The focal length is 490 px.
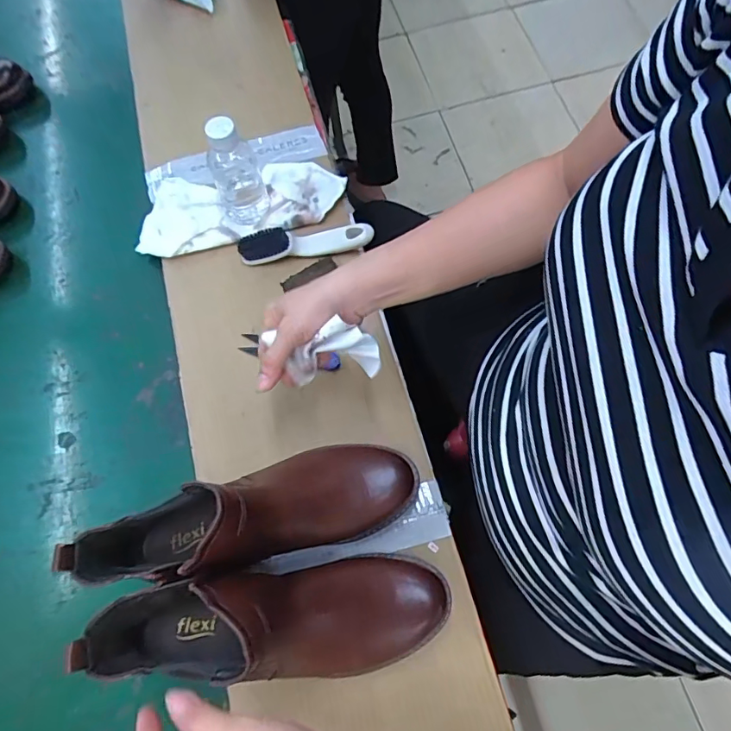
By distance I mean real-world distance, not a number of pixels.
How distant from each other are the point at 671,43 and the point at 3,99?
35.70 inches

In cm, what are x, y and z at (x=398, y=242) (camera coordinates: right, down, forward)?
(2.8, -10.8, 43.2)

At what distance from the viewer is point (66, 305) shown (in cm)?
63.7

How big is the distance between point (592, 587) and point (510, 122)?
5.367 feet

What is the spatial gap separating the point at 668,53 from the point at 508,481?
0.287 m

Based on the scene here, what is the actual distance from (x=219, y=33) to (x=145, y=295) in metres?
0.467

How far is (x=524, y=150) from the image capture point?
5.399ft

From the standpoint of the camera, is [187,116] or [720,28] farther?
[187,116]

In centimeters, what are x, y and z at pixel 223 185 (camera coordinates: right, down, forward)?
(-17.0, -21.3, 58.4)

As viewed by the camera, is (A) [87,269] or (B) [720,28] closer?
(B) [720,28]

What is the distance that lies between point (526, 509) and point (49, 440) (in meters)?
0.541

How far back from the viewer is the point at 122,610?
34.9cm

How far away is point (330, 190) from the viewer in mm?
632

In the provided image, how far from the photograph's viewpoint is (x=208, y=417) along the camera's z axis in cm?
55.5

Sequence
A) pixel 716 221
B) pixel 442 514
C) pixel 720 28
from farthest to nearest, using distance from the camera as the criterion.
pixel 442 514
pixel 720 28
pixel 716 221

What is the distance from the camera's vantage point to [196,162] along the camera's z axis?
66.2cm

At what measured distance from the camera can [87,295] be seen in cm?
64.3

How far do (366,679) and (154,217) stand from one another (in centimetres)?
58.3

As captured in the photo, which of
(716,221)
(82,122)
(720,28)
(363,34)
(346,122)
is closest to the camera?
(716,221)

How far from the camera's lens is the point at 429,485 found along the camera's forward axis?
0.515 metres

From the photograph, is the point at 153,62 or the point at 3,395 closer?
the point at 3,395

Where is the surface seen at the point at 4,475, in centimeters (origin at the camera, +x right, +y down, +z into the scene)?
(-42.4, 13.0, 56.8)

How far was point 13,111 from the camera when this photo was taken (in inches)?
29.95
